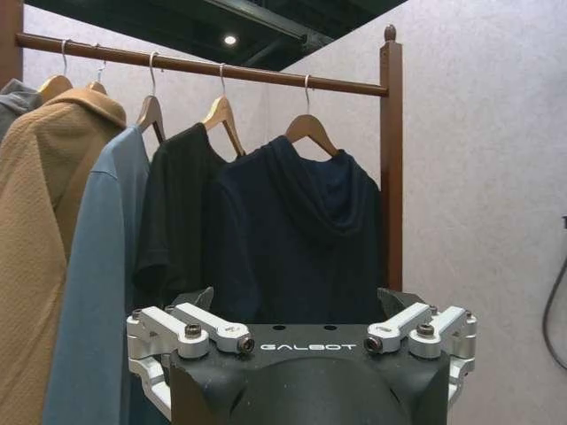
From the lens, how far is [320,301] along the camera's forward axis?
739 mm

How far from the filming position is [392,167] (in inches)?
30.56

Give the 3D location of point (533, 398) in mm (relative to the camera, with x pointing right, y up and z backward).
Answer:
(918, -665, -1231)

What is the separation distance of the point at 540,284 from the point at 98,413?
4.644 feet

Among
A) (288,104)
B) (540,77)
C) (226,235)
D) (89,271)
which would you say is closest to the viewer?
(89,271)

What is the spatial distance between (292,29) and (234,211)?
14.565 feet

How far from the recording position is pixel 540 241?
1.23 metres

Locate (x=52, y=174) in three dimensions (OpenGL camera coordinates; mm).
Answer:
(-281, 49, -430)

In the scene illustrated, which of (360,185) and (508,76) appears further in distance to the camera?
(508,76)

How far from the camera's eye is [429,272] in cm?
157.5

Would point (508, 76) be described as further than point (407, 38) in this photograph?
No

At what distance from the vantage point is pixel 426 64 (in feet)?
5.30

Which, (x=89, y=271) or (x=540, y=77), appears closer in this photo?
(x=89, y=271)

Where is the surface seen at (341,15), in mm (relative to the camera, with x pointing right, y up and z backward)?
(874, 2739, -4746)

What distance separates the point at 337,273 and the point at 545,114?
3.498 feet

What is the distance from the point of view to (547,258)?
121.1cm

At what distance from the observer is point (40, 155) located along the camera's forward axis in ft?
1.37

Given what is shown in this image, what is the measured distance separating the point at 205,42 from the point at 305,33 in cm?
187.9

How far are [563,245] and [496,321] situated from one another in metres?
0.37

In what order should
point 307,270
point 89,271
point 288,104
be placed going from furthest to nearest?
point 288,104
point 307,270
point 89,271

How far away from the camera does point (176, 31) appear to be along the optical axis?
17.231 feet

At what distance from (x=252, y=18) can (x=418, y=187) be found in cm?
340.5

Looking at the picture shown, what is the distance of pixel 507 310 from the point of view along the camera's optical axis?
1308 millimetres
